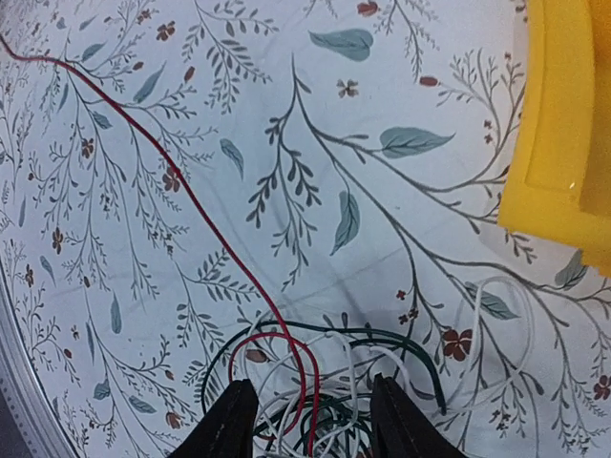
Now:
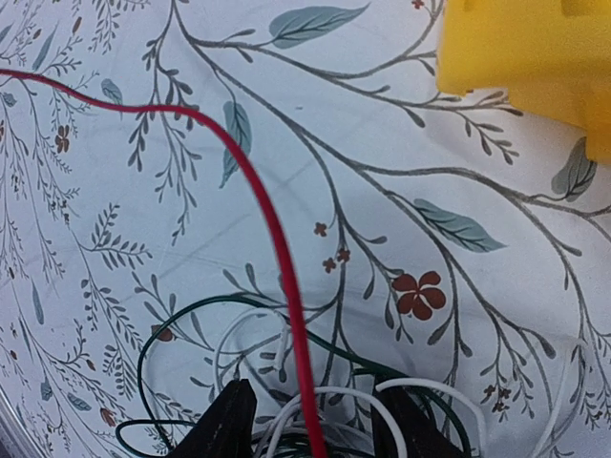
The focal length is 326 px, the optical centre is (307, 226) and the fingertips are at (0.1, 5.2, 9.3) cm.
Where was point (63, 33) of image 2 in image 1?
[172, 76]
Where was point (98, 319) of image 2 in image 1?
[190, 338]
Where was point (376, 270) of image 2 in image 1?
[434, 325]
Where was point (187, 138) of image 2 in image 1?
[306, 212]
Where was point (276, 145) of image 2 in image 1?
[377, 232]
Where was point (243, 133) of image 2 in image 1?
[354, 218]
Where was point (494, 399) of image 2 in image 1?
[498, 420]
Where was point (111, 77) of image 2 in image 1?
[231, 139]
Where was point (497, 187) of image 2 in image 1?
[519, 278]
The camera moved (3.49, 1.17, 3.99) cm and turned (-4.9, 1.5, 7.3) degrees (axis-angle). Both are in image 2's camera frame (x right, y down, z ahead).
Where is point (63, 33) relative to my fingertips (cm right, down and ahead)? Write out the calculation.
Same point in image 1: (172, 76)
Lens distortion: too large to triangulate
Depth ≈ 11.9 cm
Right of the camera ≈ -13.1 cm
Down from the camera ≈ -10.4 cm
Offset = (right, down, depth) − fingertips = (-13.1, -10.4, 11.9) − (0.1, 5.2, 9.3) = (-13.2, -15.6, 2.6) cm
Would closing now pinch that exact spot? no
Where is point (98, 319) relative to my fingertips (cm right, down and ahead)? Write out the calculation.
Same point in image 1: (190, 338)
Lens distortion: too large to triangulate
Depth ≈ 12.2 cm
Right of the camera ≈ -9.4 cm
Down from the camera ≈ 4.2 cm
Offset = (right, down, depth) − fingertips = (-9.4, 4.2, 12.2) − (0.1, 5.2, 9.3) = (-9.5, -1.0, 2.9) cm
Would closing now pinch that exact spot? no
